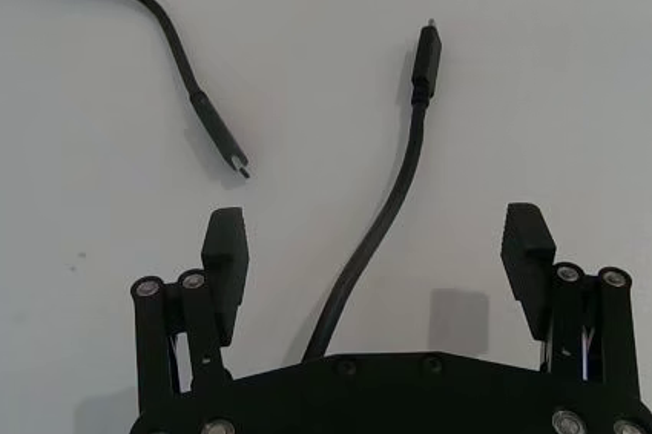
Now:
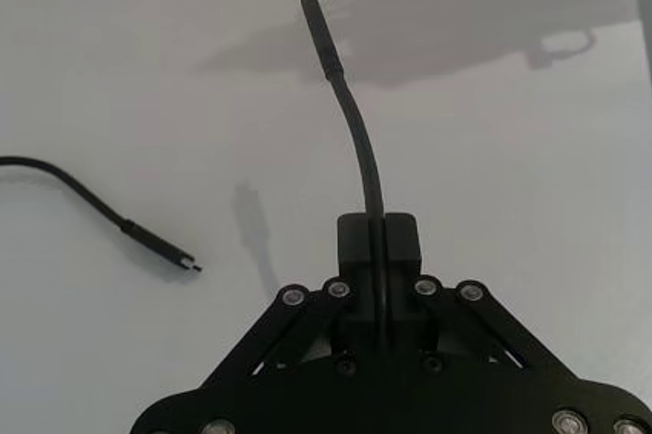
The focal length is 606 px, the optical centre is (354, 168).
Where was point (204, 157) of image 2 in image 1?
out of view
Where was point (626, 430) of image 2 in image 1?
on the gripper
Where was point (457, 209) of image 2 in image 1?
[605, 33]
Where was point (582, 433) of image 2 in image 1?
on the gripper
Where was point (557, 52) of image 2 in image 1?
out of view
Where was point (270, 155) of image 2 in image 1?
out of view
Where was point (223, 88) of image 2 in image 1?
out of view
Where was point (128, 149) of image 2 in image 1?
out of view
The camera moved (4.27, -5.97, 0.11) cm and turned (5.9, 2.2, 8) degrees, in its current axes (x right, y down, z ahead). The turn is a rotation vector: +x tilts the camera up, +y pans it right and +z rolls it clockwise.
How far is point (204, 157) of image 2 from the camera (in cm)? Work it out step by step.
Match in image 1: out of view, so can't triangulate
Depth: about 29.5 cm
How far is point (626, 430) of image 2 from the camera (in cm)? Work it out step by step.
Match in image 1: it moves with the camera, so can't triangulate
Depth: about 10.1 cm
